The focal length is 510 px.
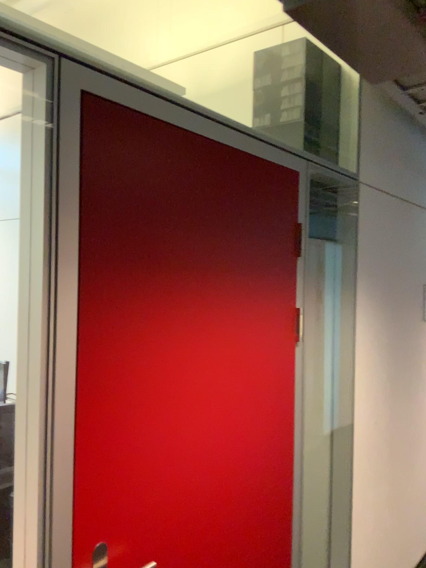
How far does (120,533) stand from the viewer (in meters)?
1.18

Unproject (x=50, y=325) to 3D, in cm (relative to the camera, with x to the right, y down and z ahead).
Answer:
(-32, 8, 102)

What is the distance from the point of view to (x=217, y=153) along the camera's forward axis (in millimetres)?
1436

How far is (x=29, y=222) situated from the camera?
41.5 inches

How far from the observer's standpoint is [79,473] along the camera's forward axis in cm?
108

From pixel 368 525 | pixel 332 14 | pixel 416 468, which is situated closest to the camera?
pixel 332 14

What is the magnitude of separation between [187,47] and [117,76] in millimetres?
1937

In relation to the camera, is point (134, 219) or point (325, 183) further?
point (325, 183)

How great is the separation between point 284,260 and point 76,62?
3.14 ft

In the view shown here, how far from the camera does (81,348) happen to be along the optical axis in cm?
108

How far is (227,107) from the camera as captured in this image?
2.77 metres

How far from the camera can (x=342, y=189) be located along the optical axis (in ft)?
7.39

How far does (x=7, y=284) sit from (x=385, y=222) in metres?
3.06

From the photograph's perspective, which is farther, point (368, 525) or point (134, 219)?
point (368, 525)

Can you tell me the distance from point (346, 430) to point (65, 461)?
153 cm

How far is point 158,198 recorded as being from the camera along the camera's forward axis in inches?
49.0

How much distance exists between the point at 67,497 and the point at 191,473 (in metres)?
0.41

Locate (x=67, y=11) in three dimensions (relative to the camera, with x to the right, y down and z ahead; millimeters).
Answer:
(-957, -1788, 3302)

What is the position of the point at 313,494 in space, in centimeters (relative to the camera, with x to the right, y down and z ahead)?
(43, 90, 218)

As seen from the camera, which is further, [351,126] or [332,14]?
[351,126]

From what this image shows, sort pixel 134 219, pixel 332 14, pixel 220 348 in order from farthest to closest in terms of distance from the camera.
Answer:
pixel 220 348
pixel 134 219
pixel 332 14

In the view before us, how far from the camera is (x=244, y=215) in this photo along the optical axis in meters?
1.54

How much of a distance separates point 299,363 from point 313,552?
0.87m
